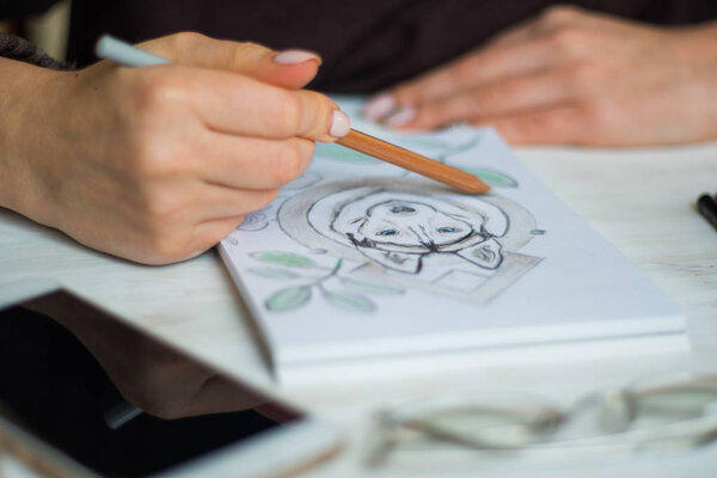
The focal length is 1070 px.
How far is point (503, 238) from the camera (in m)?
0.42
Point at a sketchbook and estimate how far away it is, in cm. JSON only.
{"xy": [430, 259], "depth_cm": 39.8}
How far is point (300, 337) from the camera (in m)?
0.34
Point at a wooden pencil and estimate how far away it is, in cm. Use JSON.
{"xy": [414, 161], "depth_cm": 43.0}
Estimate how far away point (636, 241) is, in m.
0.44
